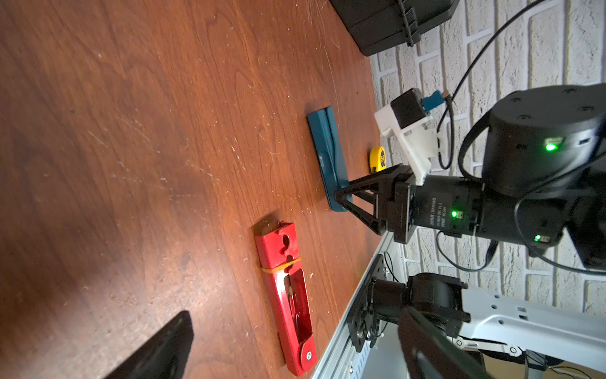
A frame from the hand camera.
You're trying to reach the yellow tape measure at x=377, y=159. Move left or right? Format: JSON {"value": "right"}
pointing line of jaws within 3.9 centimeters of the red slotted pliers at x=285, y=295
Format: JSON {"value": false}
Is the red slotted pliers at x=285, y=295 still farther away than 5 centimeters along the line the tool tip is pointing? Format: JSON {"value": true}
